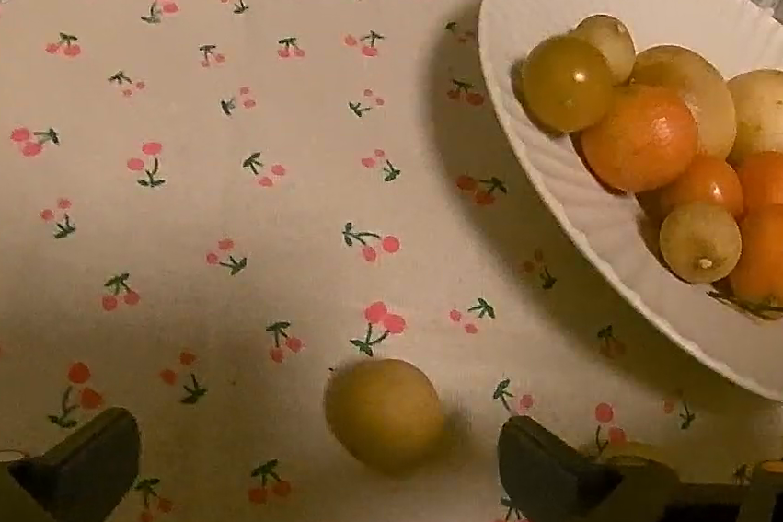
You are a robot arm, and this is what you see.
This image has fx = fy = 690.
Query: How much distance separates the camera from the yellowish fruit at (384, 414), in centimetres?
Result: 16.6
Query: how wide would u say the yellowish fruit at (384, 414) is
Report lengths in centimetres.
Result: 2.9
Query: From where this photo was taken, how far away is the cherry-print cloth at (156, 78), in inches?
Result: 9.3
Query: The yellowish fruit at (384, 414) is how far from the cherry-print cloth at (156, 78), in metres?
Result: 0.145
